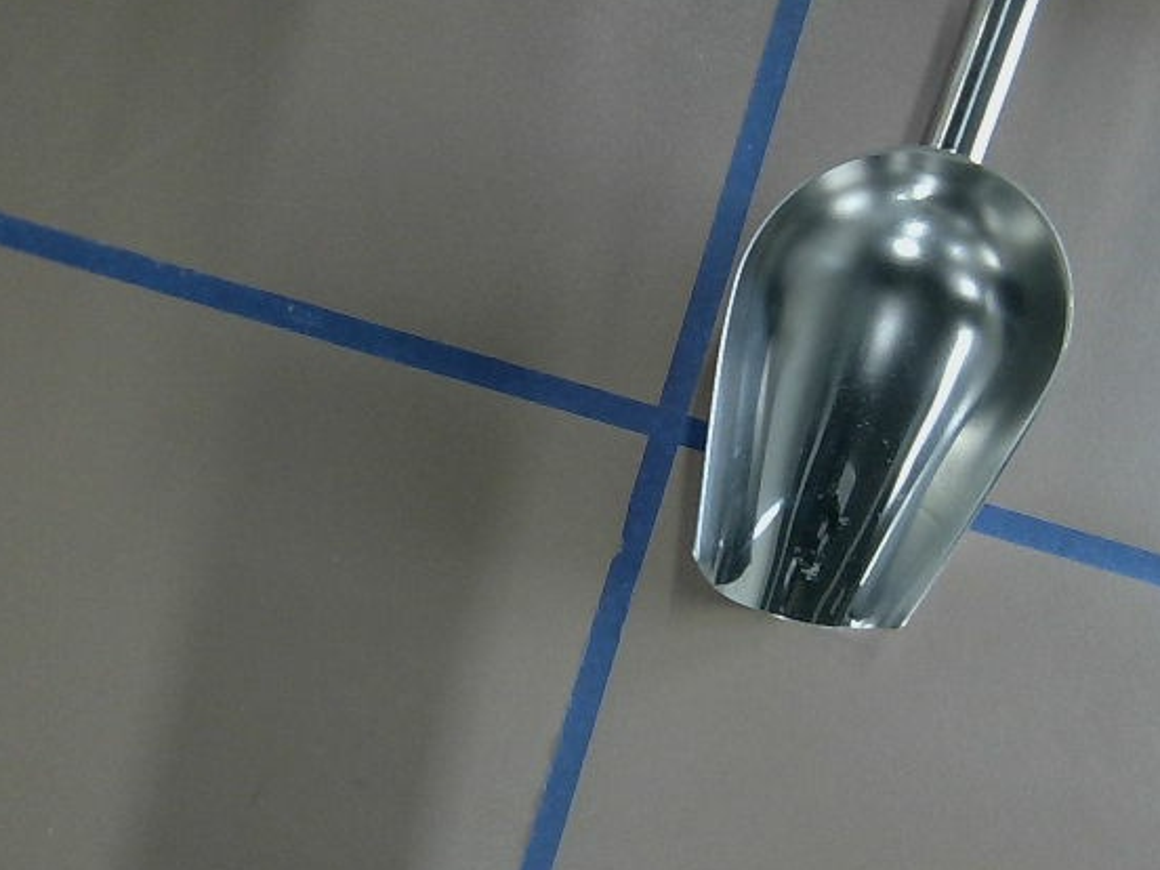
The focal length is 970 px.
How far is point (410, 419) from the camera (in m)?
0.313
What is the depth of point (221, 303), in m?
0.310
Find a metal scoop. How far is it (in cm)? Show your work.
Pixel: (898, 320)
Edges: (763, 610), (1024, 39)
Size in pixels = √((1024 - 763)² + (610 - 39)²) = 628 px
Actual size ≈ 18.3 cm
Distance from the camera = focal length · actual size / size in pixels = 970 · 18.3 / 628 = 28.3 cm
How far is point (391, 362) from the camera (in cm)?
31.3
